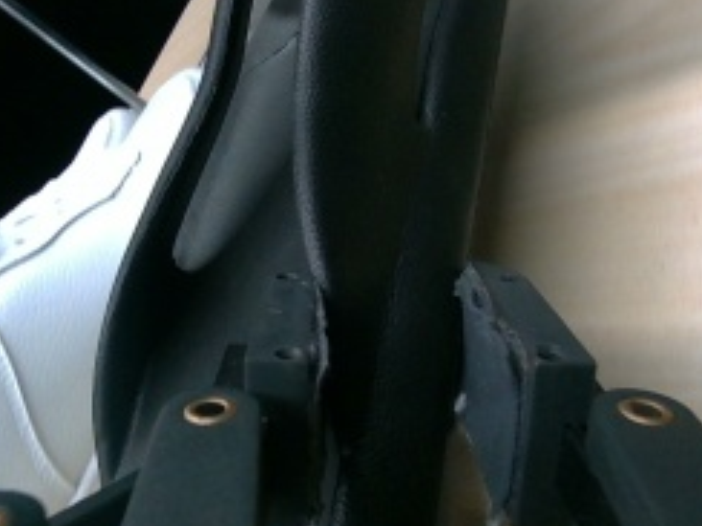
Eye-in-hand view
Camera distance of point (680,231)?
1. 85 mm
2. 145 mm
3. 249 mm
2
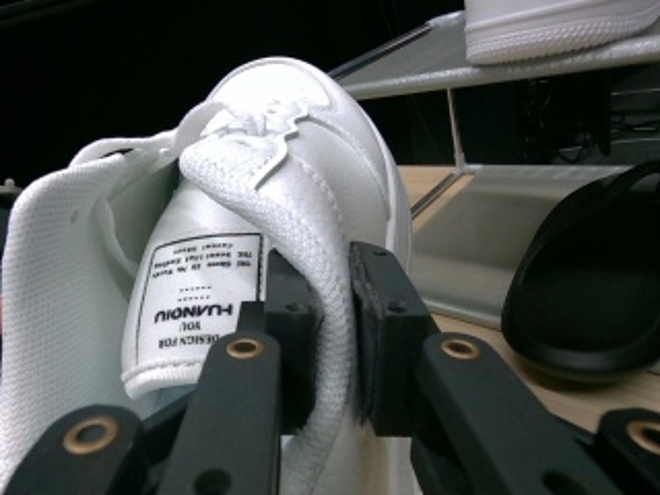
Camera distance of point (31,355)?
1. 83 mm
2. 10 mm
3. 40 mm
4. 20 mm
1
